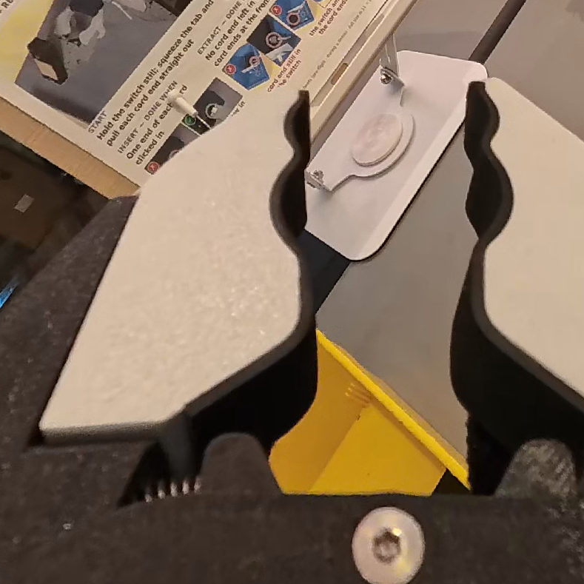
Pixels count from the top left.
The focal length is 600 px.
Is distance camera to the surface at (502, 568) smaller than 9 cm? Yes.
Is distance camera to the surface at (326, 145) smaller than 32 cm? No.
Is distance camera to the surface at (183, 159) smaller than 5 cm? No.
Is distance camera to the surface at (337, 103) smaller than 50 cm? Yes.
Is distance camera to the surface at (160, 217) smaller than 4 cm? No.
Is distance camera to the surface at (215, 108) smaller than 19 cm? No.
